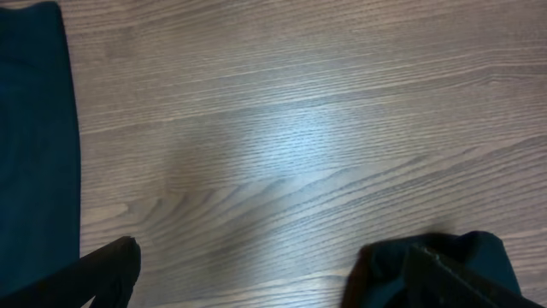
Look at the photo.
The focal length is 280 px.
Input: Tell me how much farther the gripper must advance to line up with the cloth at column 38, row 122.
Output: Around 223 mm forward.
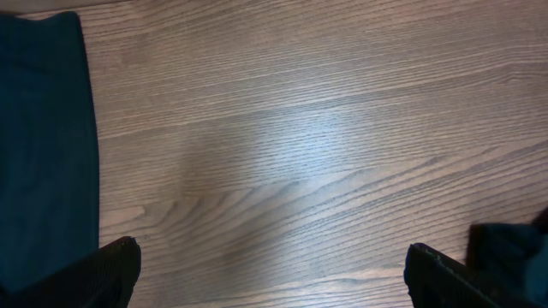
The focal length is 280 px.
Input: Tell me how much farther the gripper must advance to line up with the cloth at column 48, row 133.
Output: Around 228 mm forward.
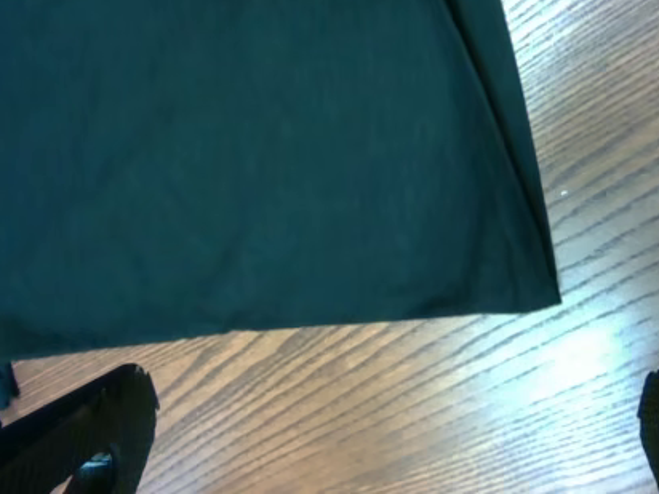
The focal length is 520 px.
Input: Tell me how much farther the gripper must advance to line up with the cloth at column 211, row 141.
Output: Around 184 mm forward.
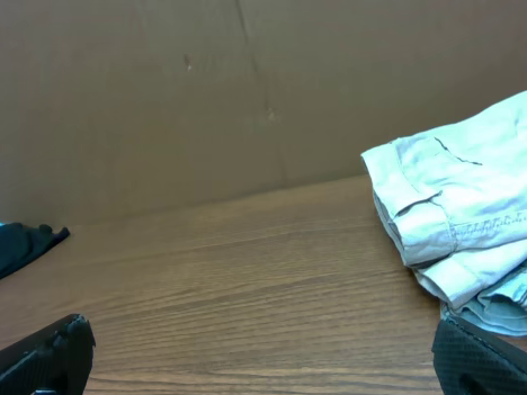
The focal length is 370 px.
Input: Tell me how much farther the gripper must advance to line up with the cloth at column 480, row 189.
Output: Around 218 mm forward.
